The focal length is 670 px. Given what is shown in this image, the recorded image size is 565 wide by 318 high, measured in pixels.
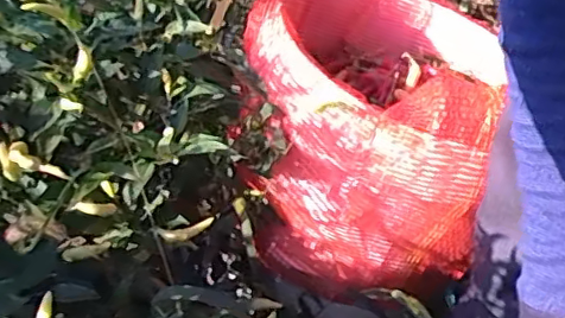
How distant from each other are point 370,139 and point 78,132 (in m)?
0.234

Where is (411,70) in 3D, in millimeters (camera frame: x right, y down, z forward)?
(130, -89, 671)

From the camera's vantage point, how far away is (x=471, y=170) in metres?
0.526

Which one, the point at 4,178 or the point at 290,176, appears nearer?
the point at 4,178

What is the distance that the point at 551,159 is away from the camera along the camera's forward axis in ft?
0.911

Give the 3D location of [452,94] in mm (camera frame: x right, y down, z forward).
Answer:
(130, -49, 508)

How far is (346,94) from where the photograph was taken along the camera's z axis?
0.536 m

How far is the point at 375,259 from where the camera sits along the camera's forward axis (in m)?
0.616

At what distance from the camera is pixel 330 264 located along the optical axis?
24.87 inches

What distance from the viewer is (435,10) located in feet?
2.529

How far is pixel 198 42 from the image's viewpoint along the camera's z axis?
61.6cm

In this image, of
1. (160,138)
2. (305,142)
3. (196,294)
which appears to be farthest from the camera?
(305,142)

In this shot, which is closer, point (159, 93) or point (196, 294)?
point (196, 294)

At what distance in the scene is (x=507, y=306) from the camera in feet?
1.697

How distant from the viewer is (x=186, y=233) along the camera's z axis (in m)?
0.557

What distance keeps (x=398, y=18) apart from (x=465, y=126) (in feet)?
1.007

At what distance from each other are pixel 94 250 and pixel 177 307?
8.0 cm

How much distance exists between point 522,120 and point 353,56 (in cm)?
49.2

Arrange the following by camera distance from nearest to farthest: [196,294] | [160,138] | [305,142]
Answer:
[196,294]
[160,138]
[305,142]

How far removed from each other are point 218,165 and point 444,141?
190 mm

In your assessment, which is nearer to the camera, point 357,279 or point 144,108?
point 144,108

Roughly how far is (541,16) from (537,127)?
0.046 m

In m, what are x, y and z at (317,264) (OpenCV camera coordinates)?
(0.033, 0.100, 0.639)
